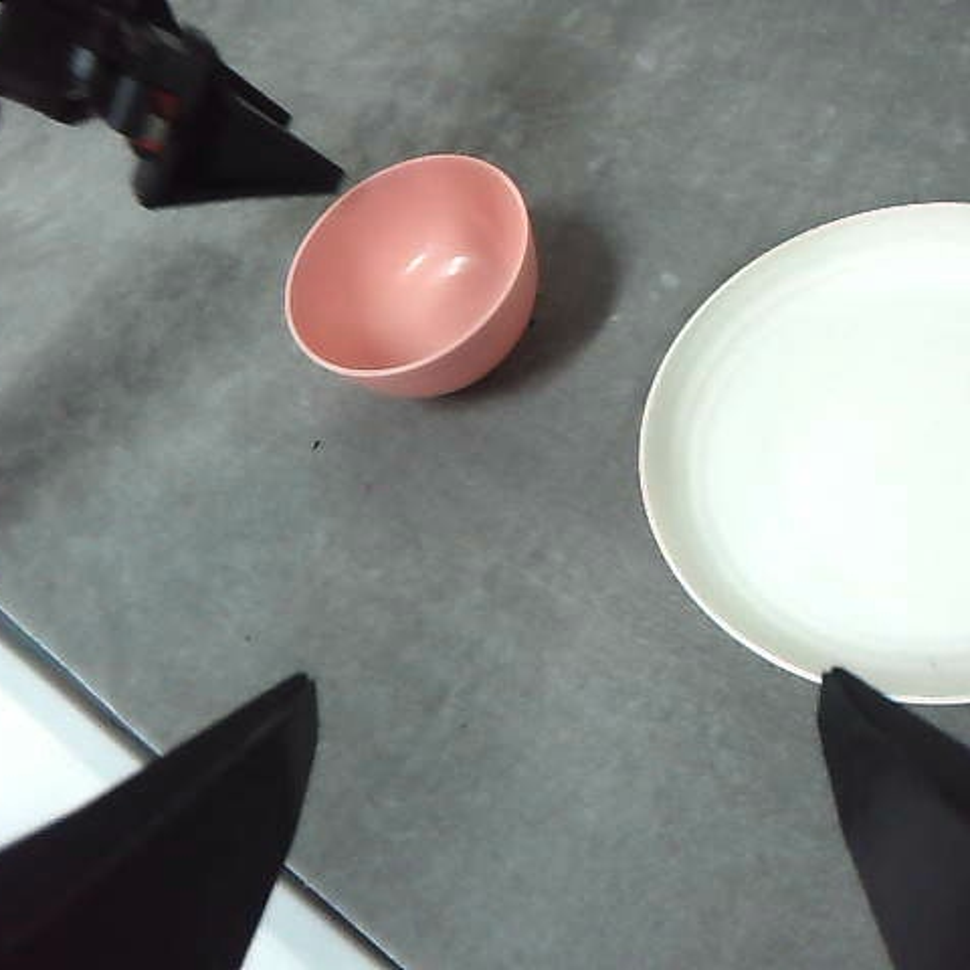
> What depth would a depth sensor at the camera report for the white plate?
350mm
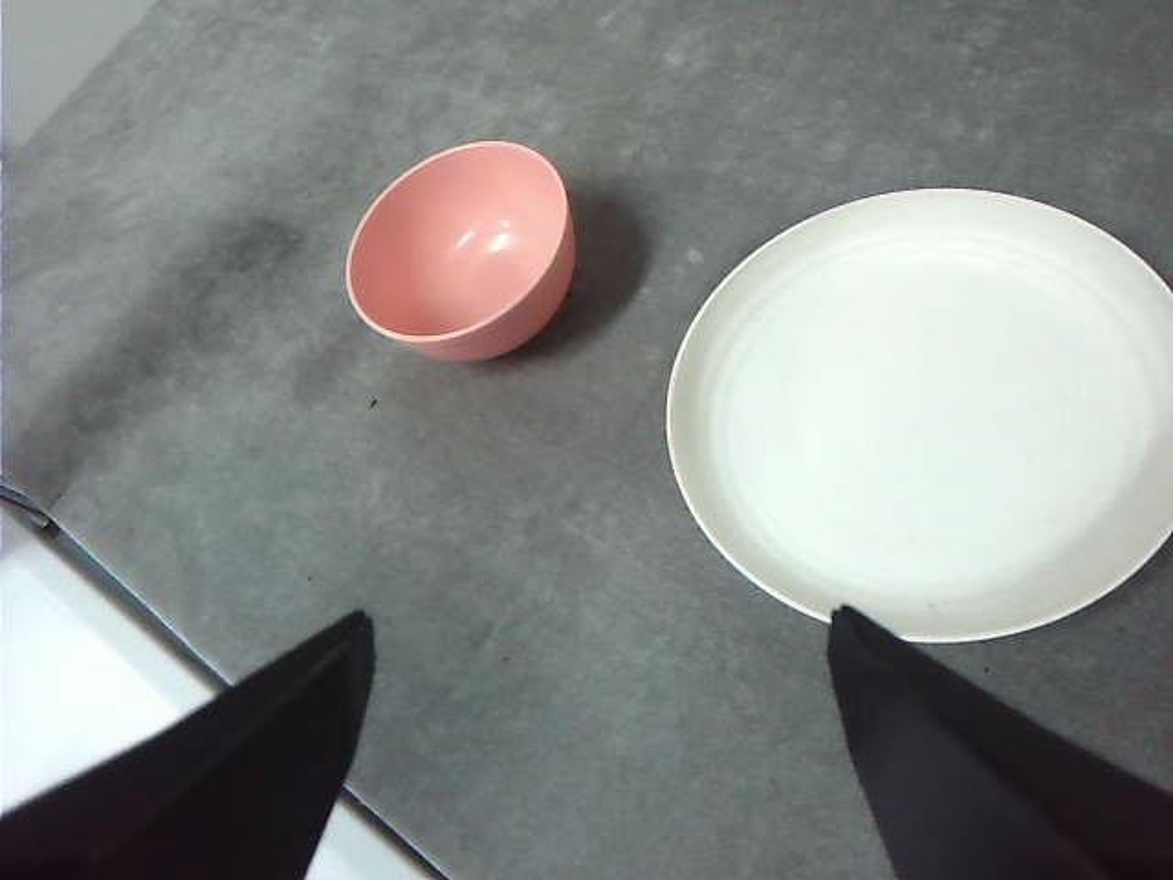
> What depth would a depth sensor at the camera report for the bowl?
459mm
